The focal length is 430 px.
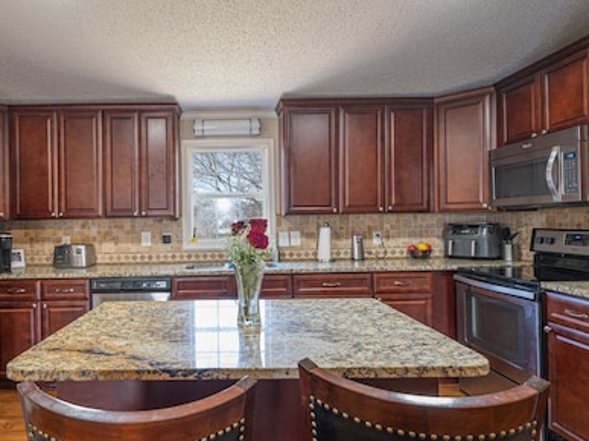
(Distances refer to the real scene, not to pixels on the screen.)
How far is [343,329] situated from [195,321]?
0.54 metres

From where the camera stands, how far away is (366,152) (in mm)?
3766

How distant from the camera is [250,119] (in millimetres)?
3940

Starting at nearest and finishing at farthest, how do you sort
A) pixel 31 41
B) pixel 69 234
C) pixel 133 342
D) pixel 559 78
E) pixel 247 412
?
pixel 247 412 → pixel 133 342 → pixel 31 41 → pixel 559 78 → pixel 69 234

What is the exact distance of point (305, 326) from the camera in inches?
60.4

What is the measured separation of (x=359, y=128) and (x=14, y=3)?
2650 millimetres

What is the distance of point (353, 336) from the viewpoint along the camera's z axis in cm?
140

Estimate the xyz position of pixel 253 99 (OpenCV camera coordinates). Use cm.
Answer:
(-37, -103, 368)

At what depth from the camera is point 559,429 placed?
8.04ft

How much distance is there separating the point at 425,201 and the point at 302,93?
138cm

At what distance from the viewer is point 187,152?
392 centimetres

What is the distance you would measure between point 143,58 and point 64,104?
122cm

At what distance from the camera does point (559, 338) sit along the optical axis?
2434mm

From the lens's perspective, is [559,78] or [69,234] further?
[69,234]

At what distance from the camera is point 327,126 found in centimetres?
373

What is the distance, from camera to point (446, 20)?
2.47 meters

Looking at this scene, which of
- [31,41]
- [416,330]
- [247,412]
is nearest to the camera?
[247,412]

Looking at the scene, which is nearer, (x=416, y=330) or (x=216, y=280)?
(x=416, y=330)

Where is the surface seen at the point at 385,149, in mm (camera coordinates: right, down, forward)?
(737, -592, 3790)

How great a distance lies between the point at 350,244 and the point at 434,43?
1.84 meters

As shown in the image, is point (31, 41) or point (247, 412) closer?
point (247, 412)

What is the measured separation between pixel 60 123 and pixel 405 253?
3.25 m

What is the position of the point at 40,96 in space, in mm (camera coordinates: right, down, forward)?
(-2045, -1000, 3183)
